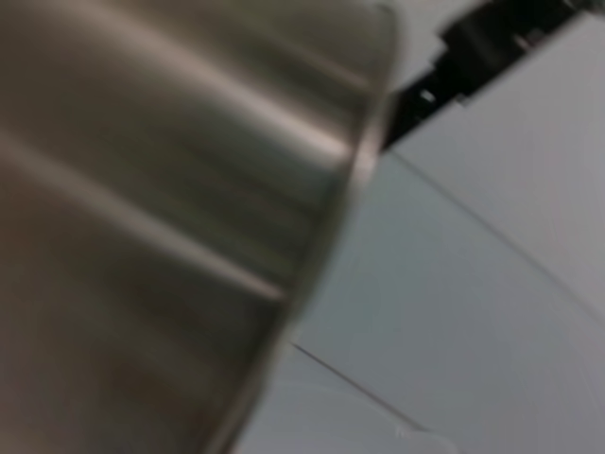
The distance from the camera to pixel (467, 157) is 33 inches.
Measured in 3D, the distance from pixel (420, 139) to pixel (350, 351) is 14 inches.
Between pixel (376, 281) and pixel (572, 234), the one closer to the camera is pixel (376, 281).
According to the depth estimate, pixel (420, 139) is 33 inches from the camera.
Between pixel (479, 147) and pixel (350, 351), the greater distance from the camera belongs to pixel (479, 147).
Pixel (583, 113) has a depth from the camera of 29 inches.
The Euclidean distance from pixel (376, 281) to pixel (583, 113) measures 13 inches.
